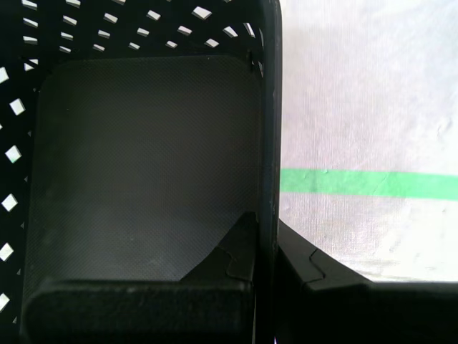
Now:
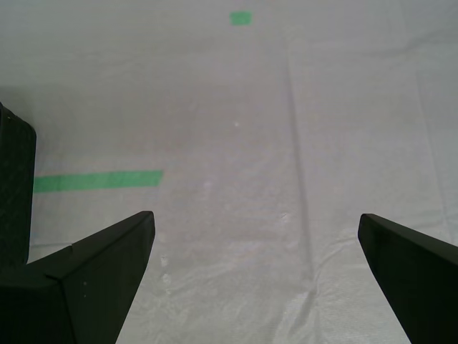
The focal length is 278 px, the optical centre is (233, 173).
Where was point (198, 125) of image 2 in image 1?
out of view
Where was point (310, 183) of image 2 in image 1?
out of view
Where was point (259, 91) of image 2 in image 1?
out of view
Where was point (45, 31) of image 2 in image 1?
out of view
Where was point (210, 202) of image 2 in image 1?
out of view
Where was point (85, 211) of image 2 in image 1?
[351, 226]
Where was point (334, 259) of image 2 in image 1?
out of view
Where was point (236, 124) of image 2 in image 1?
out of view
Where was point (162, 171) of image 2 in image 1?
out of view
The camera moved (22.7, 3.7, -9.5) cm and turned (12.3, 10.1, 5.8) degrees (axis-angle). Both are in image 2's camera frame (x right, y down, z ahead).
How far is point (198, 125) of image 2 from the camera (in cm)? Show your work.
Same point in image 1: out of view, so can't triangulate
Depth ≈ 33.5 cm
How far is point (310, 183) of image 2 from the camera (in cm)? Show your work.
Same point in image 1: out of view, so can't triangulate
Depth ≈ 32.5 cm
